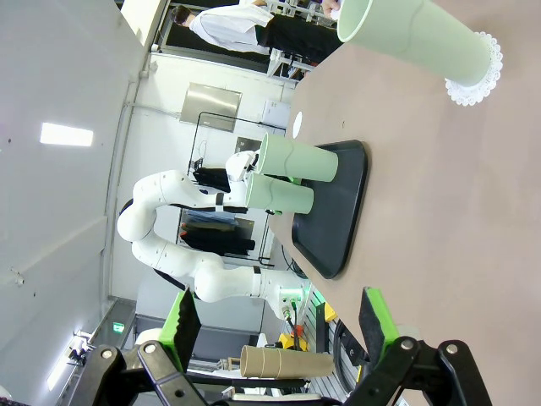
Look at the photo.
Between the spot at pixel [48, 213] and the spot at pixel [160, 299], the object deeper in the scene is the spot at pixel [160, 299].
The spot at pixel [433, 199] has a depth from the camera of 0.3m.
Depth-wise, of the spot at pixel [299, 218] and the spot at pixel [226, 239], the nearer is the spot at pixel [299, 218].
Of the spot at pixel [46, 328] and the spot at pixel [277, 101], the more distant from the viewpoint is the spot at pixel [277, 101].
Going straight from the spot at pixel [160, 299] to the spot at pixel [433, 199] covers 4.6m.
